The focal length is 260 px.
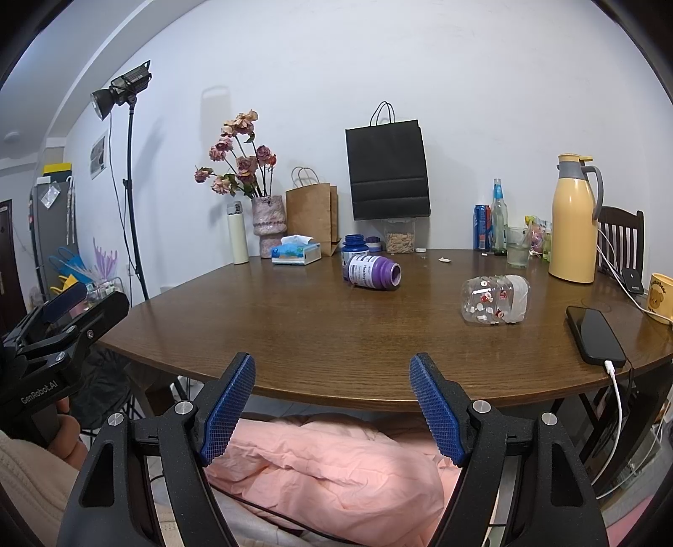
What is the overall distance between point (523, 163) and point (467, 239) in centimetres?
39.0

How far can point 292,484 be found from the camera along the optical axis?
0.24 m

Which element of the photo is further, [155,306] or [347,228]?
[347,228]

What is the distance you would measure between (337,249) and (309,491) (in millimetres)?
853

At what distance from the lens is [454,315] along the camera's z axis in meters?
0.37

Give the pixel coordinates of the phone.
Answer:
(595, 335)

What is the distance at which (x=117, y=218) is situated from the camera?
4.367ft

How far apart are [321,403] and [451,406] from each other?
0.18 meters

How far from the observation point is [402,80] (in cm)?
72.1

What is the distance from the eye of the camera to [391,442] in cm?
25.7

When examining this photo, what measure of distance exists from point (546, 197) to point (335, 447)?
1.08 m

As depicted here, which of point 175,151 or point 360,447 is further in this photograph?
point 175,151

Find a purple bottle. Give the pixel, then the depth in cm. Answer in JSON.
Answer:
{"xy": [372, 272], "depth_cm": 49.5}

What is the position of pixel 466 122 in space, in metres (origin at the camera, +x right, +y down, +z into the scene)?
(0.482, -0.584, 0.717)

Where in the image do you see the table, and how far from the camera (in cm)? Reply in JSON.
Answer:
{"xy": [295, 337], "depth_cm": 35.3}

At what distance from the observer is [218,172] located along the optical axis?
1.03m

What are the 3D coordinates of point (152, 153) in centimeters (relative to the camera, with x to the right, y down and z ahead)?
(-105.6, -76.3, 110.8)

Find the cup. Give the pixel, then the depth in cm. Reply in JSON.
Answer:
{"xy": [495, 300], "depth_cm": 30.7}

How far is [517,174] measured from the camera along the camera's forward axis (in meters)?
0.72

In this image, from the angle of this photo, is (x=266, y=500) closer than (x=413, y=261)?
Yes

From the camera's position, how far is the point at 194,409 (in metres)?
0.07
